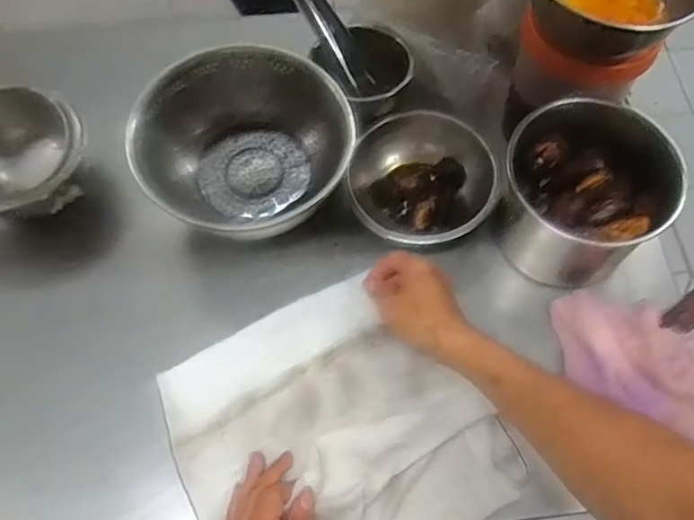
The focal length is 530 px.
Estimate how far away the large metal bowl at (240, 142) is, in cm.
58.3
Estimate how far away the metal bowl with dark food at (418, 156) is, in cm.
60.3
